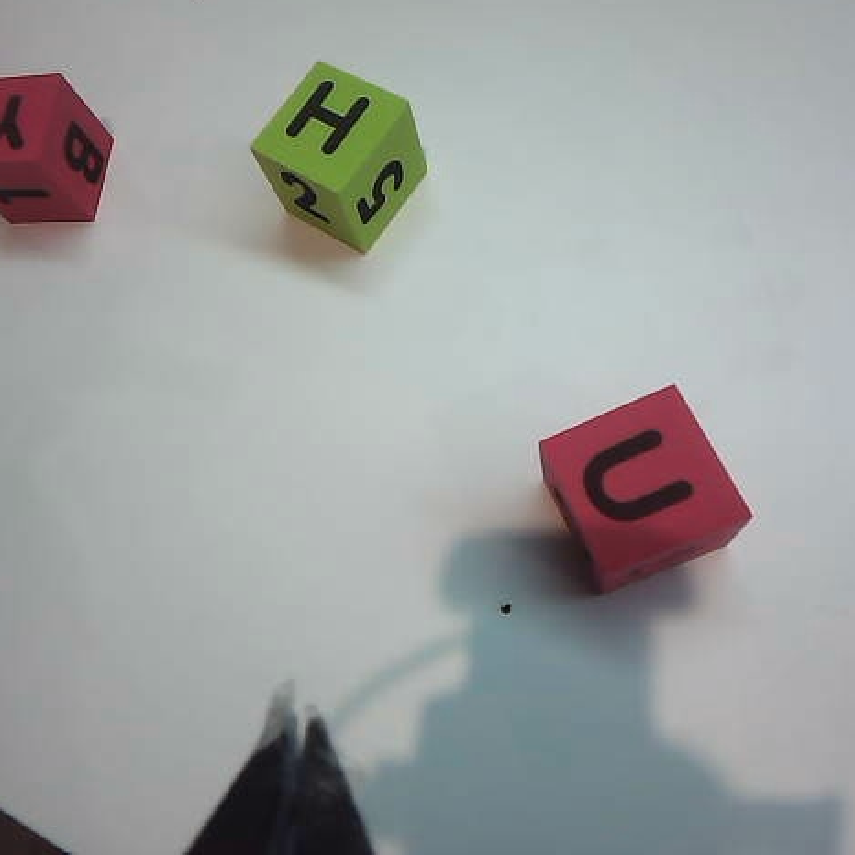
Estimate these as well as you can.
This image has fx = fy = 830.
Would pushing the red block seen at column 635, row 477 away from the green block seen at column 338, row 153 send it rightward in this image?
yes

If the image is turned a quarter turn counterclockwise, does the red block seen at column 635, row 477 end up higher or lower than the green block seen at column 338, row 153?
higher

